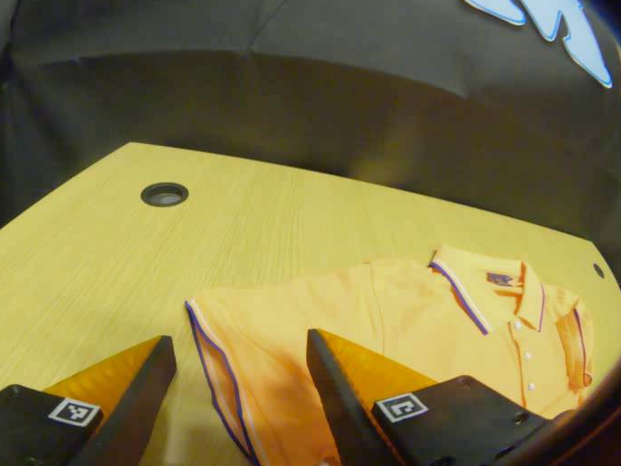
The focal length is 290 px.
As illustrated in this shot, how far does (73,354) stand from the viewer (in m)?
0.12

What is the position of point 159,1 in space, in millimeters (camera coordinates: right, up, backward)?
(-191, 384, -242)

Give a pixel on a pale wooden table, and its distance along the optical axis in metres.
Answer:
(86, 257), 0.188 metres

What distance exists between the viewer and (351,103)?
0.35 metres

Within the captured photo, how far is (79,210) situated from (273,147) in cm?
28.1

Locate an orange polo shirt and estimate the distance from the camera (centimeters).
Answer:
[384,329], 19.4 centimeters

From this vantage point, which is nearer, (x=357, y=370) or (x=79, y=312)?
(x=357, y=370)

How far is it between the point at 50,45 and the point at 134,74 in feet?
0.75

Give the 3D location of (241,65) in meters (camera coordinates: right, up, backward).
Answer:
(-0.081, 0.258, -0.321)

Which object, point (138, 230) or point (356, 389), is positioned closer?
point (356, 389)

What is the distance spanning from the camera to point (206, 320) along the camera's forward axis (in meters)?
0.18

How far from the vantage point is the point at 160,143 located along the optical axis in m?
0.40

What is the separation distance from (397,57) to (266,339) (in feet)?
1.30

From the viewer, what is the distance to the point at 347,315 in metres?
0.21

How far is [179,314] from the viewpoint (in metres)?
0.18

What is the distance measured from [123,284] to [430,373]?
0.24 meters

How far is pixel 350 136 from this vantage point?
0.39 meters

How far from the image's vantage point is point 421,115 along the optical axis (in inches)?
14.24

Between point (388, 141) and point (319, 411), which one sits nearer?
point (319, 411)
